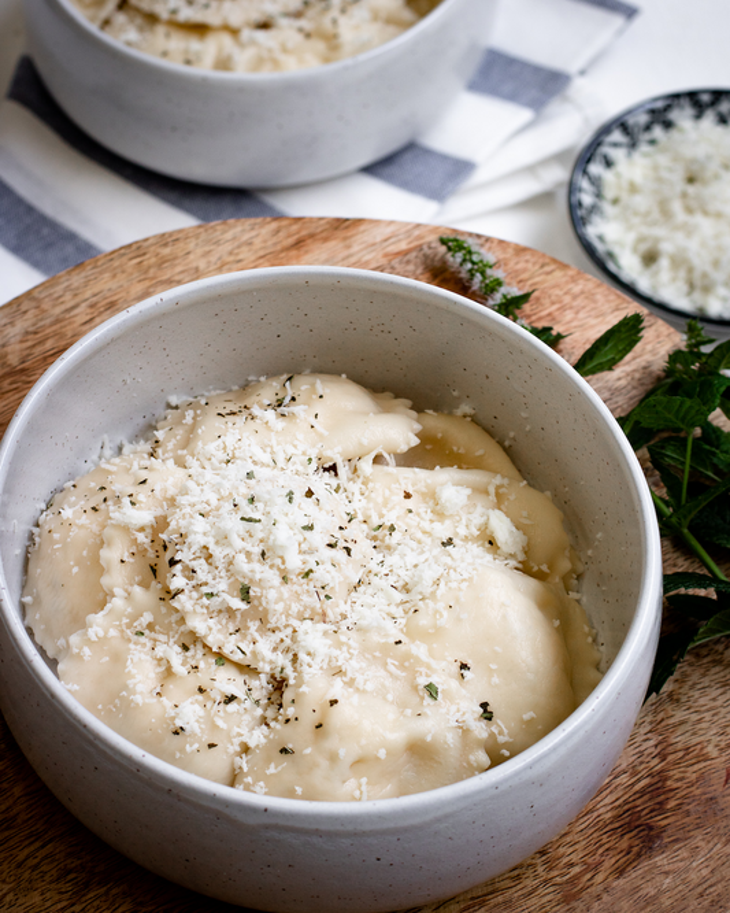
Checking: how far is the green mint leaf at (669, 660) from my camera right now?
approximately 31.1 cm

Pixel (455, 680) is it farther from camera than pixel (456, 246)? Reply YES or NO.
NO

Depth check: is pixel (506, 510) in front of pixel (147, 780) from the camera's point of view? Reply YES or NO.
NO

